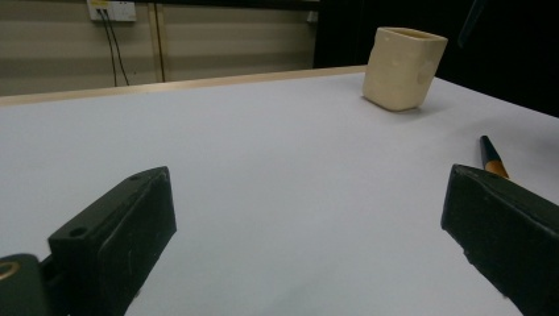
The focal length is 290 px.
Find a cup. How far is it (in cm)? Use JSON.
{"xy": [404, 67], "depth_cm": 39.9}
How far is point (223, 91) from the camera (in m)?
0.436
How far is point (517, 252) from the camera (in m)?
0.066
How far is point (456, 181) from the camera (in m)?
0.085
